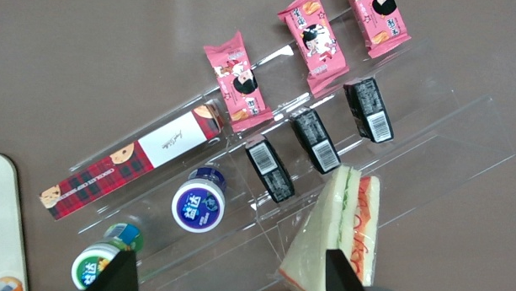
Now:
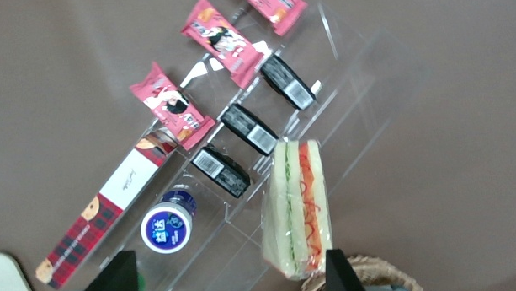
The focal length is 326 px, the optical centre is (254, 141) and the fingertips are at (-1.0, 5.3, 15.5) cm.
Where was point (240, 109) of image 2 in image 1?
[316, 117]
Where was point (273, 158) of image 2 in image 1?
[331, 178]
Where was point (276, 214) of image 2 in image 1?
[325, 240]
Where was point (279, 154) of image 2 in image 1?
[340, 178]
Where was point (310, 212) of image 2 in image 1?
[358, 251]
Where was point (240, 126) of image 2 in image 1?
[310, 134]
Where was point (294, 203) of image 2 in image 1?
[344, 235]
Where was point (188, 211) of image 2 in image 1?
[224, 197]
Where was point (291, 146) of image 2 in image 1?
[354, 174]
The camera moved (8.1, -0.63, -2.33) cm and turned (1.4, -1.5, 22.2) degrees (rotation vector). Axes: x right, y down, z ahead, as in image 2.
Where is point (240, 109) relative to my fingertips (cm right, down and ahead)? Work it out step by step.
Same point in image 1: (316, 117)
Lens distortion: small
Without the rotation = (316, 117) rotated by (-1.4, 1.5, -22.2) degrees = (312, 101)
Shift in x = 312 - 240 = 72 px
Pixels from centre = 312 - 254 = 58 px
Depth = (focal length * move right - pixels from centre * move ahead) / shift = (326 * 8.1 - 58 * (-2.33)) / 72 = (2640.6 - (-135.14)) / 72 = 2775.74 / 72 = 38.6 cm
Right of the camera = (x - centre x) * depth / focal length = (240 - 254) * 38.6 / 326 = -1.7 cm
Down from the camera = (y - centre y) * depth / focal length = (109 - 141) * 38.6 / 326 = -3.8 cm
From the fingertips = (right, down, depth) - fingertips = (-1.7, -3.8, 38.6) - (-1.0, 5.3, 15.5) = (-0.7, -9.1, 23.1) cm
Would the fingertips close on that exact spot? no
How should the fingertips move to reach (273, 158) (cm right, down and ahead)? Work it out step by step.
Same point in image 1: (331, 178)
Lens distortion: small
Without the rotation = (331, 178) rotated by (-1.4, 1.5, -22.2) degrees = (350, 152)
Shift in x = 350 - 273 = 77 px
Pixels from centre = 350 - 254 = 96 px
Depth = (focal length * move right - pixels from centre * move ahead) / shift = (326 * 8.1 - 96 * (-2.33)) / 77 = (2640.6 - (-223.68)) / 77 = 2864.28 / 77 = 37.2 cm
Right of the camera = (x - centre x) * depth / focal length = (273 - 254) * 37.2 / 326 = 2.2 cm
Down from the camera = (y - centre y) * depth / focal length = (158 - 141) * 37.2 / 326 = 1.9 cm
From the fingertips = (right, down, depth) - fingertips = (2.2, 1.9, 37.2) - (-1.0, 5.3, 15.5) = (3.2, -3.4, 21.7) cm
Would the fingertips close on that exact spot? no
